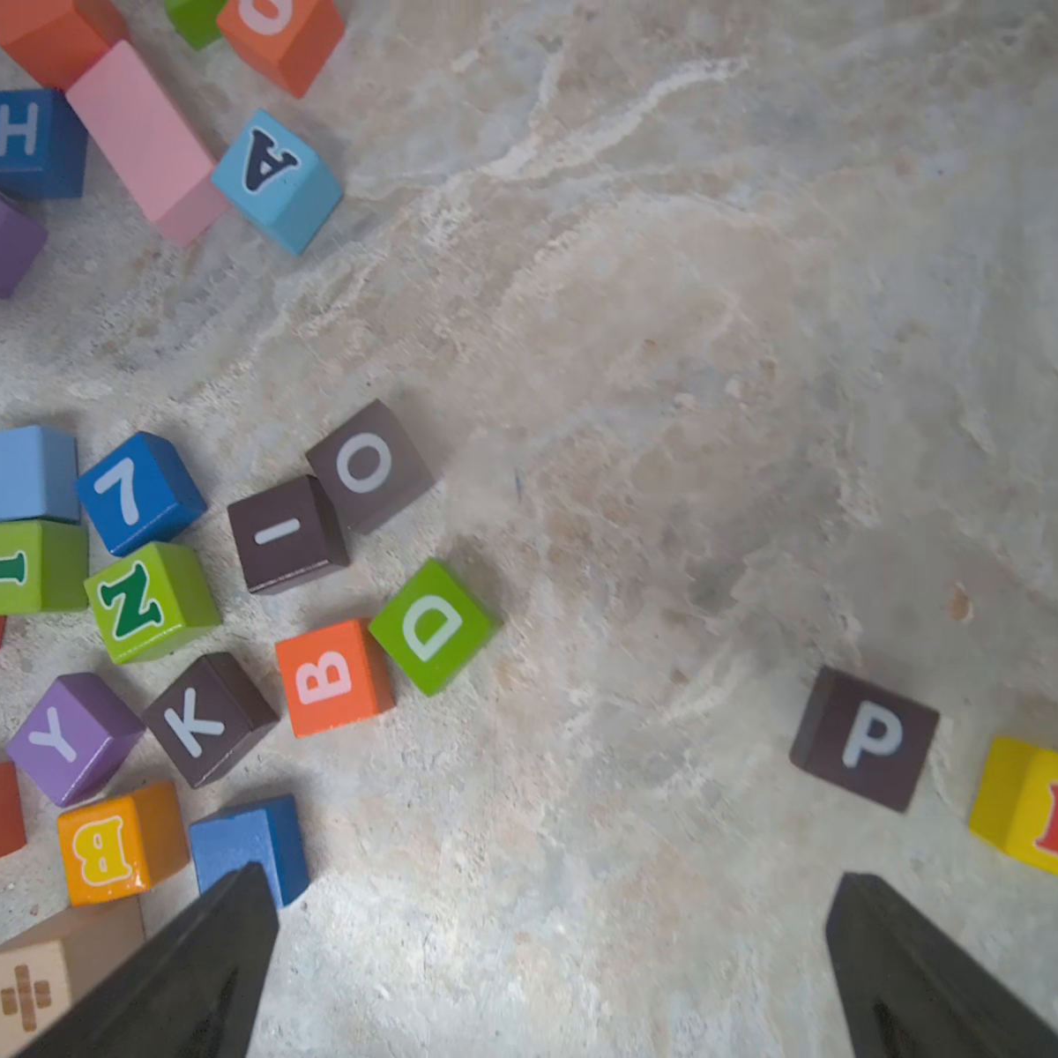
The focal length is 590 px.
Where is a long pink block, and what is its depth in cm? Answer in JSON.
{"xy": [141, 130], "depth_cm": 21.2}
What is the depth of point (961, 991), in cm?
6.9
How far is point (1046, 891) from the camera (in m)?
0.178
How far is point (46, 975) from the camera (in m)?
0.182
